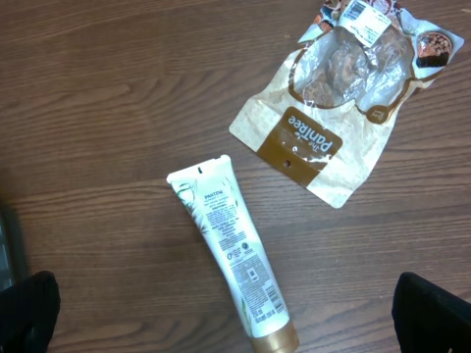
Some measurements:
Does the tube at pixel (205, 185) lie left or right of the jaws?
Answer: Left.
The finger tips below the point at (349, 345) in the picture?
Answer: No.
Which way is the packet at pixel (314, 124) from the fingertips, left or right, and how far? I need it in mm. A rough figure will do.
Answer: 103 millimetres to the right.
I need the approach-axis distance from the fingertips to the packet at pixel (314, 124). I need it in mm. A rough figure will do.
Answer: 274 millimetres.
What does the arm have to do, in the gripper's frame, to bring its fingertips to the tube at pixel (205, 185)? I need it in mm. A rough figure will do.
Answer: 18 millimetres to the left, 88 millimetres down and 236 millimetres forward.
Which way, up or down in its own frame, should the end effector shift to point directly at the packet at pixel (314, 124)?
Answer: Down.
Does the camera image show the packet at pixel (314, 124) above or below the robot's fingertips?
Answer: Above.
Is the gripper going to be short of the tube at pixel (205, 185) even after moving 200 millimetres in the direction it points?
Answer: Yes.
